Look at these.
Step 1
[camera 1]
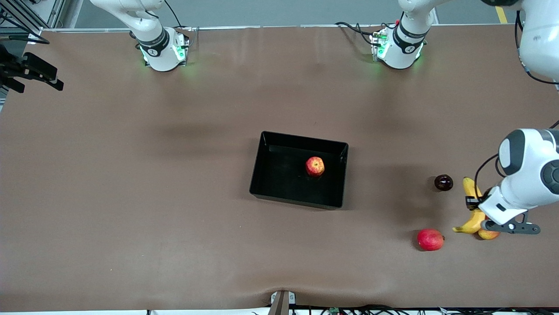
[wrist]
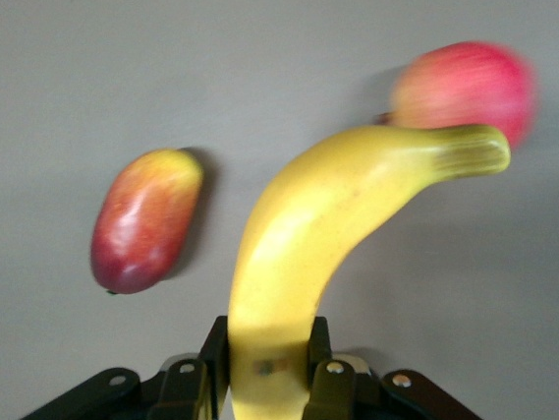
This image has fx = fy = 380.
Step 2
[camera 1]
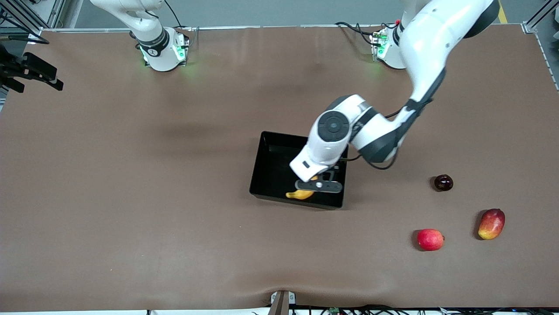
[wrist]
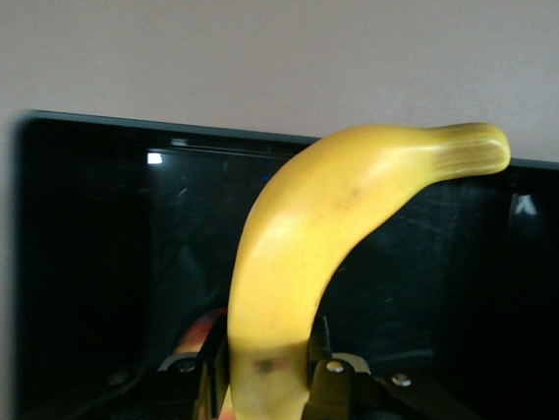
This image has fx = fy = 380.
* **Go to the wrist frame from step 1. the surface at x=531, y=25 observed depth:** 24.3 cm
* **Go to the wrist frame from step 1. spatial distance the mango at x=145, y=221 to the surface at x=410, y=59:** 21.8 cm
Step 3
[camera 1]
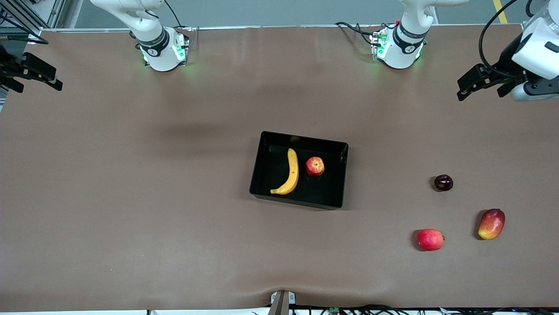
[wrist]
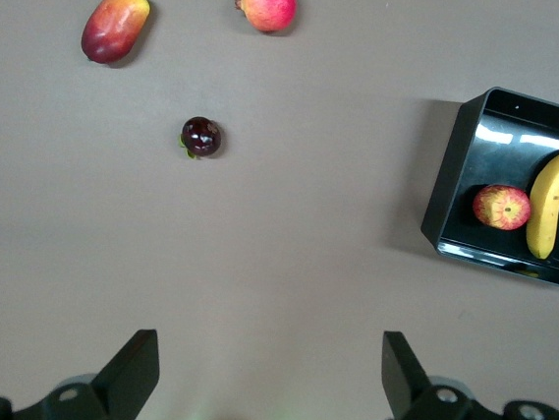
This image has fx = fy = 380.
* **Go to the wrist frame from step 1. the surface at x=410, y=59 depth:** 26.3 cm
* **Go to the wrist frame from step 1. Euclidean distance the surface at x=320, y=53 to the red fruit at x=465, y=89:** 11.6 cm
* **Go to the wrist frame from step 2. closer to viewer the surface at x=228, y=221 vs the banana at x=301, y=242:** the banana at x=301, y=242
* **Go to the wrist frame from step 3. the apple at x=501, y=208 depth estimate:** 55.4 cm
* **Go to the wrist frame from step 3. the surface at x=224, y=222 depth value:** 64.9 cm
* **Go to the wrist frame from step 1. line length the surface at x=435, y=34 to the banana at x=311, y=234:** 20.7 cm
